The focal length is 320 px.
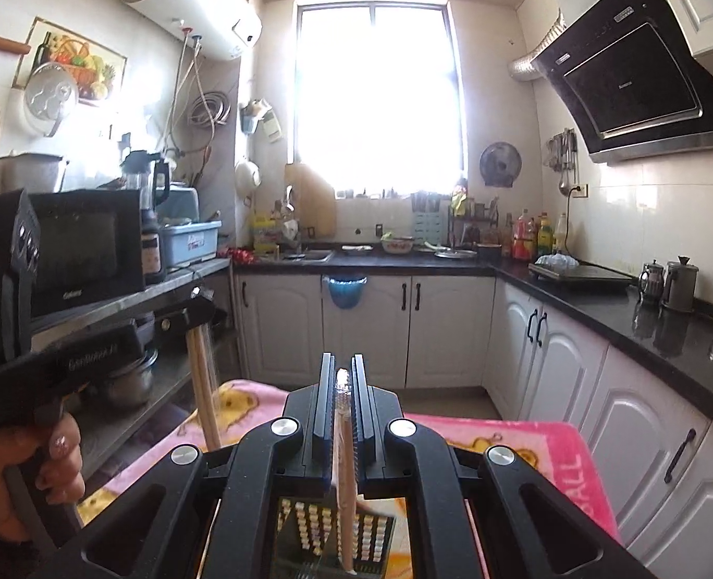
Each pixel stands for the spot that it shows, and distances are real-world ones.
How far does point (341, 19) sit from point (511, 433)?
2.634 metres

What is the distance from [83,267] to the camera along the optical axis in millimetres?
508

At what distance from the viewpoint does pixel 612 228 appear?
1.143 metres

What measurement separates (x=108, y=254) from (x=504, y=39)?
2.603m

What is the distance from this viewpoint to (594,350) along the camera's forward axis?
0.677m

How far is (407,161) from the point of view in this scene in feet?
6.309

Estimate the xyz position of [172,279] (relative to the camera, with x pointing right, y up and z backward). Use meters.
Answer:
(-0.619, 0.034, -0.955)

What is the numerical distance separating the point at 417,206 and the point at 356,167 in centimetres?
46.0

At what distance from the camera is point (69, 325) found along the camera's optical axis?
500 mm

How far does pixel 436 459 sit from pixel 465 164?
2.060m

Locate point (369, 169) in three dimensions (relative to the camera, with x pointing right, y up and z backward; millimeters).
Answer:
(89, 763, -1944)

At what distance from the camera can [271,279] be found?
1471mm

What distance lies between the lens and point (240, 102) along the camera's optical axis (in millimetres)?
1536

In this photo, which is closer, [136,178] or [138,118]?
[136,178]

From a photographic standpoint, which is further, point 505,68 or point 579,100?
point 505,68

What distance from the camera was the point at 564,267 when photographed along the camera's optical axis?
3.763ft

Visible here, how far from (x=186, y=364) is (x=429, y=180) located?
5.624ft

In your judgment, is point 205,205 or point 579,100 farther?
point 205,205

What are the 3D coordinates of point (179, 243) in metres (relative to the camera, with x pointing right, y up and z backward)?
(-0.672, 0.174, -1.076)

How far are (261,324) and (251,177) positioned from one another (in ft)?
2.775

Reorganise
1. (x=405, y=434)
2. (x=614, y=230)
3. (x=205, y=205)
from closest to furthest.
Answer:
(x=405, y=434) → (x=614, y=230) → (x=205, y=205)

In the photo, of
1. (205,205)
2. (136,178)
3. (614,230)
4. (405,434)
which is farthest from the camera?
(205,205)

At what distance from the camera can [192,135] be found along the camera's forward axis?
1.464 m
